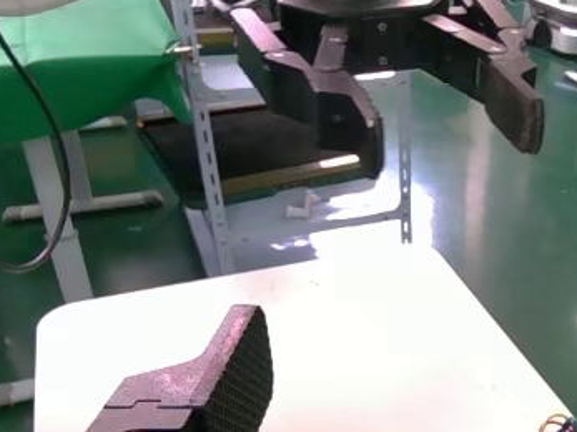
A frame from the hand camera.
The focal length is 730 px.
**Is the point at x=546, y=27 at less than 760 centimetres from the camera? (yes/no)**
yes

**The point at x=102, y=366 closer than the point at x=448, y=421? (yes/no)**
no

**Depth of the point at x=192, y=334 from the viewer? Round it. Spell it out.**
eighty-nine centimetres

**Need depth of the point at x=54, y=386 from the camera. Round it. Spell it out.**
eighty-three centimetres

